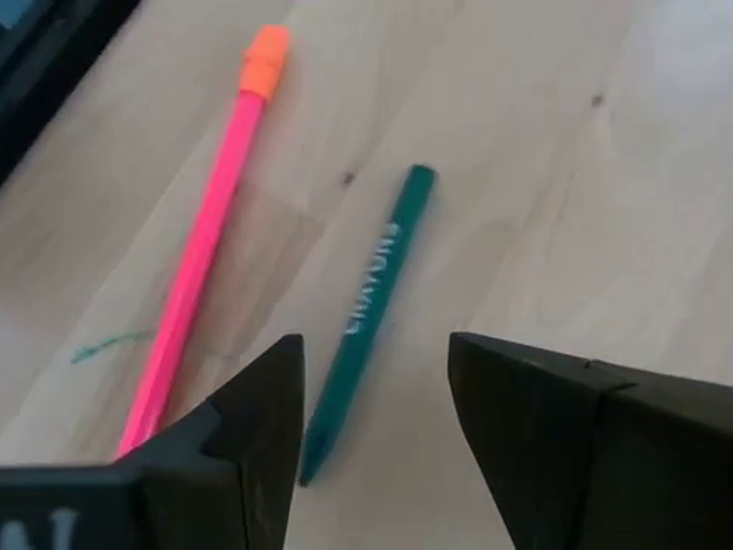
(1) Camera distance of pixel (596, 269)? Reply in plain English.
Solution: The camera sees pixel (596, 269) at a depth of 0.135 m.
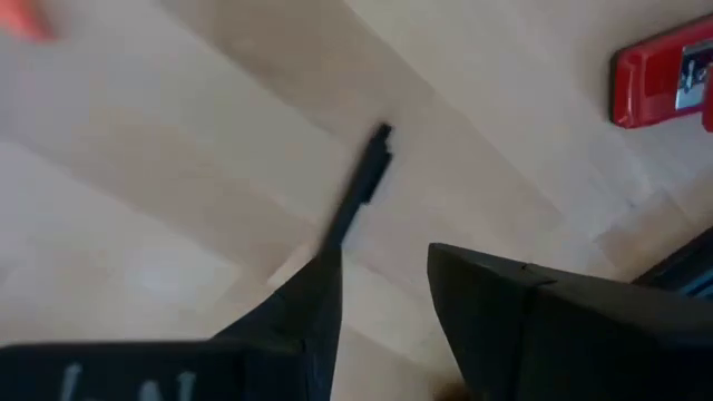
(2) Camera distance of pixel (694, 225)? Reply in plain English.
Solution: The camera sees pixel (694, 225) at a depth of 0.214 m.
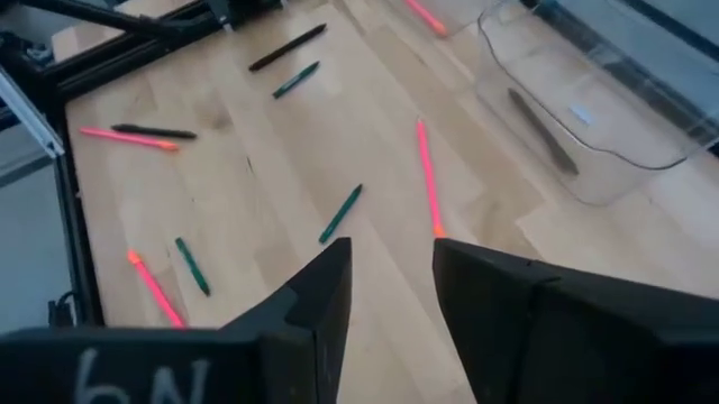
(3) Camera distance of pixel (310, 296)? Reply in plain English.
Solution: The camera sees pixel (310, 296) at a depth of 0.071 m.
